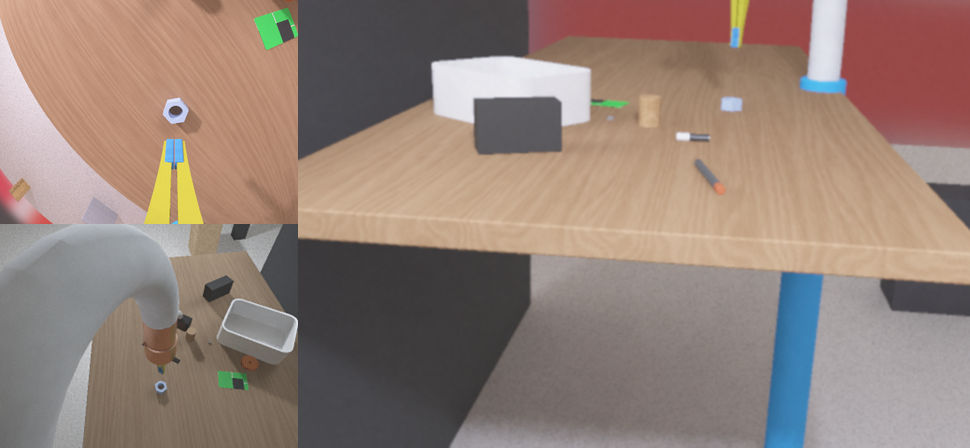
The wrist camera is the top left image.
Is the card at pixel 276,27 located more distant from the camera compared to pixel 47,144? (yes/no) no
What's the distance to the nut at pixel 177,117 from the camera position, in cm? 22
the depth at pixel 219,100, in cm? 21
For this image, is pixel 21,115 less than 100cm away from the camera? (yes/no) no
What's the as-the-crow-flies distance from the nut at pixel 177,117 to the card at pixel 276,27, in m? 0.22
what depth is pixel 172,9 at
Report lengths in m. 0.18
